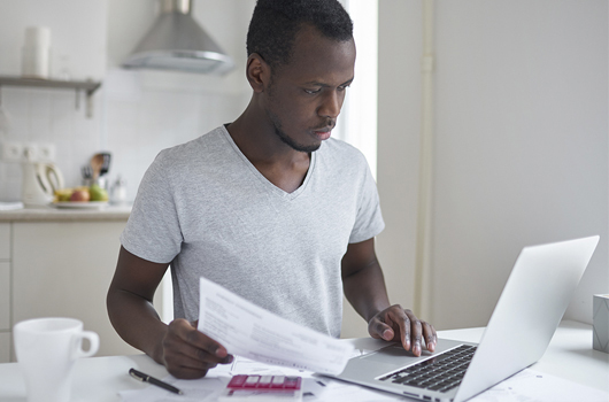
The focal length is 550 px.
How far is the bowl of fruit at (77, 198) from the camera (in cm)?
232.6
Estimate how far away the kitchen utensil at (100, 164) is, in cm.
289.6
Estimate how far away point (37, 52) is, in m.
2.516
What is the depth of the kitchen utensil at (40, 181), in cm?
245.9
